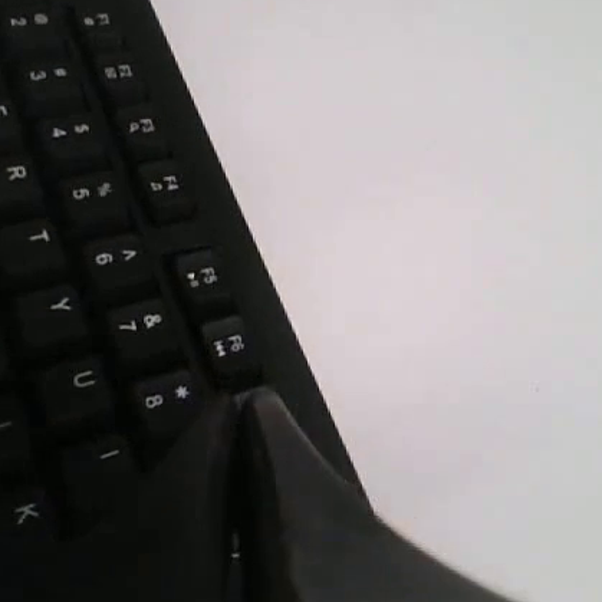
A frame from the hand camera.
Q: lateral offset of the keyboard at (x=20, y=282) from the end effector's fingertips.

That's 5.0 centimetres left.

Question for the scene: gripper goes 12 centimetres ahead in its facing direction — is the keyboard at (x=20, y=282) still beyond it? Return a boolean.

False

